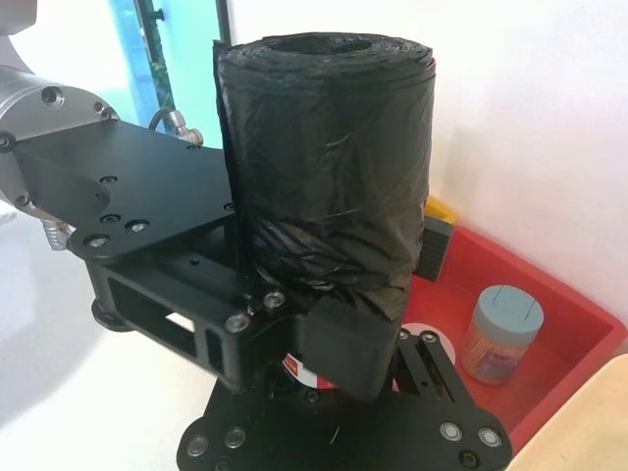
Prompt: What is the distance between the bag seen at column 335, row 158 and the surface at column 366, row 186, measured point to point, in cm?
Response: 1.0

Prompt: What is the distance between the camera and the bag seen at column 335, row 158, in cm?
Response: 7.6

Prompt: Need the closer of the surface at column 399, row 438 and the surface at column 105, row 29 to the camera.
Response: surface at column 399, row 438

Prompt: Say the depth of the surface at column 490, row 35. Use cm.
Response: 33.2

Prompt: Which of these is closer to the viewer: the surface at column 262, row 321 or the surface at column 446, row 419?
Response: surface at column 262, row 321

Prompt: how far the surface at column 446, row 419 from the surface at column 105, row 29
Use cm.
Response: 193.7

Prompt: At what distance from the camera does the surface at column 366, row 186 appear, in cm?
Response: 8.1

